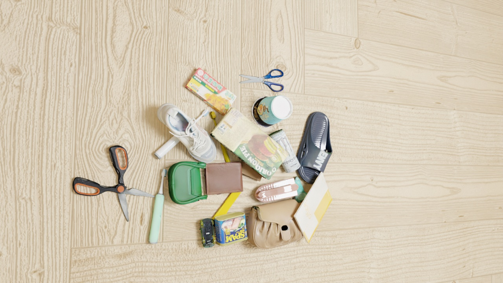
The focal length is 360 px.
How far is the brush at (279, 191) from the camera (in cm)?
120.7
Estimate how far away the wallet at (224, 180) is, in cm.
115.9
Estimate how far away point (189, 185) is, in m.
1.068
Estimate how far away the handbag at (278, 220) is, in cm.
119.3
